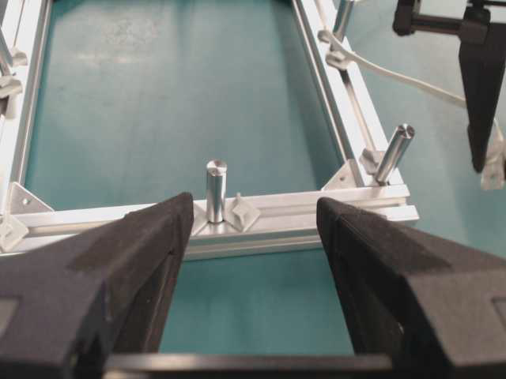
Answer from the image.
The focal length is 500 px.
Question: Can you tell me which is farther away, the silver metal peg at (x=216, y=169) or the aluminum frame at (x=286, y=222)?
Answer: The aluminum frame

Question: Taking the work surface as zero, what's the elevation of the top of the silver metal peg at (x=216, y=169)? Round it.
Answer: 8 cm

